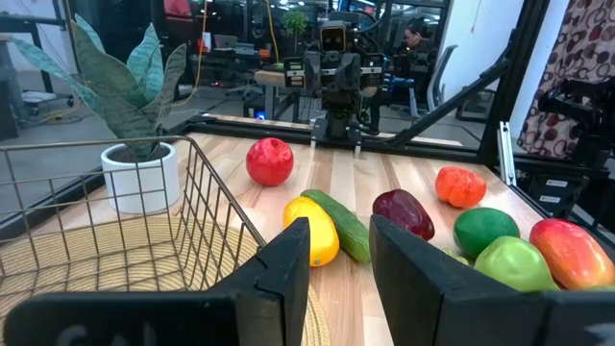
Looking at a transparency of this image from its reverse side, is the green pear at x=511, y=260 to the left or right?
Left
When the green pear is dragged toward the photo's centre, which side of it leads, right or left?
Left
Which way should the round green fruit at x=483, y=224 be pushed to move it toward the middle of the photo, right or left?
Left
